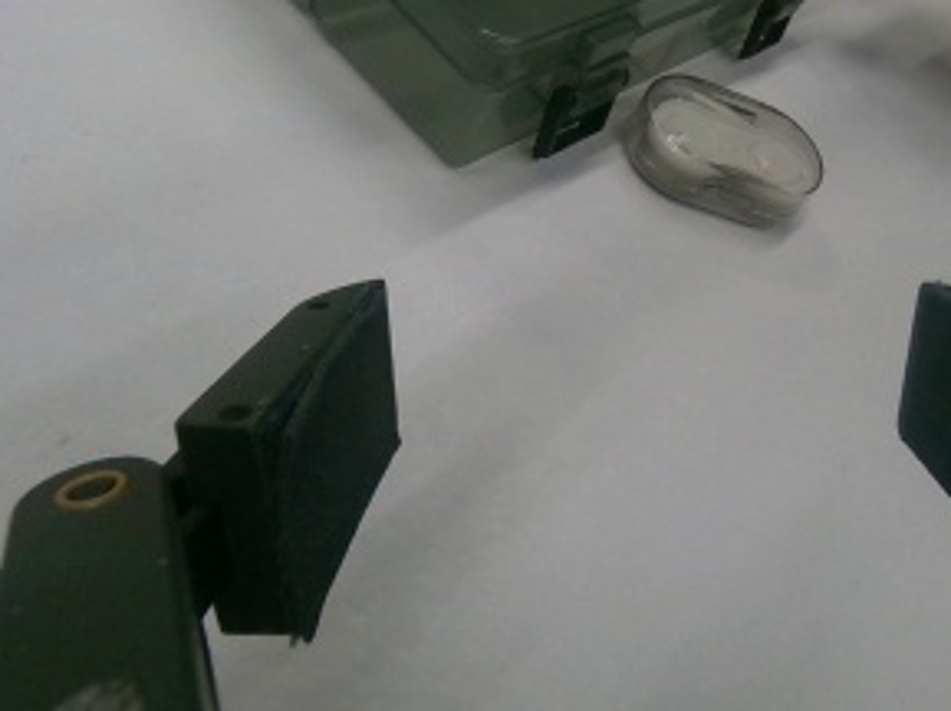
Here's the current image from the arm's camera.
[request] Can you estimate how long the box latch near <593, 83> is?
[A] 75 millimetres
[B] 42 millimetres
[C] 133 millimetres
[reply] B
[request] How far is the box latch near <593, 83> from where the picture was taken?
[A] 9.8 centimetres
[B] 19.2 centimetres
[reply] B
